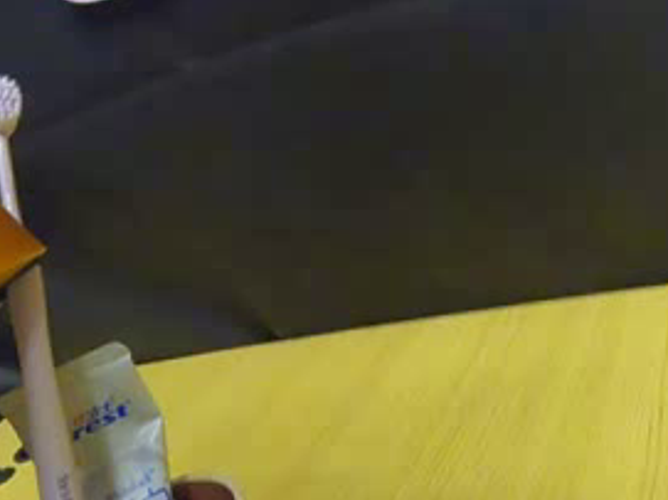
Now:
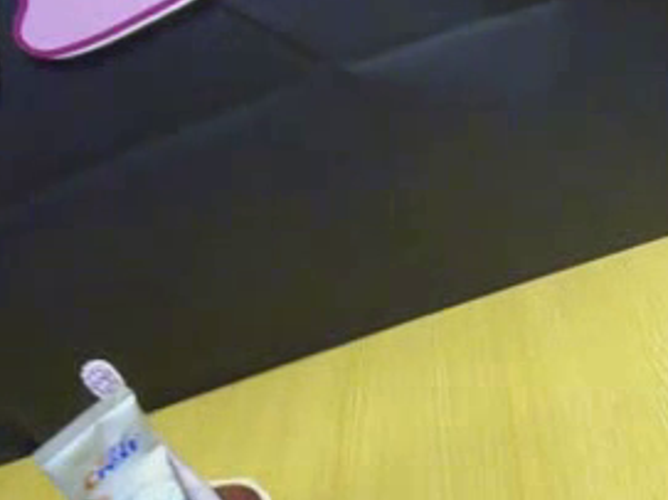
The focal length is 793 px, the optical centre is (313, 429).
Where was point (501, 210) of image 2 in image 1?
out of view
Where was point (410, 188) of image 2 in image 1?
out of view
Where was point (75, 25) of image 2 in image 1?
out of view
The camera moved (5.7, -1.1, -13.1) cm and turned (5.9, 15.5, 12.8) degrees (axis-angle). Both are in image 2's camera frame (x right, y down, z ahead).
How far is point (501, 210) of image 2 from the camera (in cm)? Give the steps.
Same point in image 1: out of view, so can't triangulate
Estimated depth ≈ 53.1 cm
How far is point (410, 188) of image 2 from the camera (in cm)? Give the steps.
Same point in image 1: out of view, so can't triangulate
Estimated depth ≈ 52.2 cm
